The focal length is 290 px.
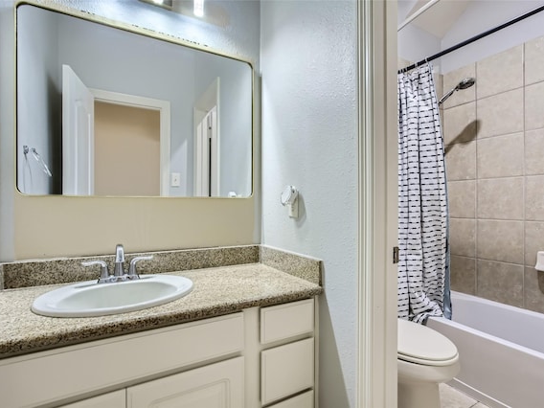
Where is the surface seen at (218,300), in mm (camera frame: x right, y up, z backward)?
(-171, -312, -954)

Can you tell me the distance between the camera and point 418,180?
1.86 m

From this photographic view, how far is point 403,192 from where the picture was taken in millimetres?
1859

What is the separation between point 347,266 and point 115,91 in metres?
1.21

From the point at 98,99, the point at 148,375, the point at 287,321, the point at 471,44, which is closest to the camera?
the point at 148,375

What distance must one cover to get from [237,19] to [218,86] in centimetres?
37

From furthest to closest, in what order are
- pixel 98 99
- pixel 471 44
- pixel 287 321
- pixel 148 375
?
pixel 471 44 → pixel 98 99 → pixel 287 321 → pixel 148 375

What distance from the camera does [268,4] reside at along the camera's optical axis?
150 cm

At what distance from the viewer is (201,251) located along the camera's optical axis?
4.63 ft

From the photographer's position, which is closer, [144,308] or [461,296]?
[144,308]

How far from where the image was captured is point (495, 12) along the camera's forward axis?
2071mm

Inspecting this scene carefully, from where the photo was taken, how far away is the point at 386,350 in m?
0.94

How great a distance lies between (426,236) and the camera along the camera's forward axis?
1901 millimetres

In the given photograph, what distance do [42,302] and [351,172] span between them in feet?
3.39

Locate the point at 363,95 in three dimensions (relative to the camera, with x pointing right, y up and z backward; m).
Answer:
(0.30, 0.35, -0.93)

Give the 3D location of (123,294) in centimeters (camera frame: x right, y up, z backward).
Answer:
(-56, -34, -113)

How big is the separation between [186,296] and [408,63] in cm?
232

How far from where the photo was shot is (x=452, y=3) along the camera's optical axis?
2195mm

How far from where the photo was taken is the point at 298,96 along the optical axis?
1.27 meters

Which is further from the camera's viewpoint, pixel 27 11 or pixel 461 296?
pixel 461 296

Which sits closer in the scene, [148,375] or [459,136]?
[148,375]

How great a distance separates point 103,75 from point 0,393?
1.15 metres

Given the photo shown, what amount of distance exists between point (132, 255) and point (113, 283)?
178 millimetres
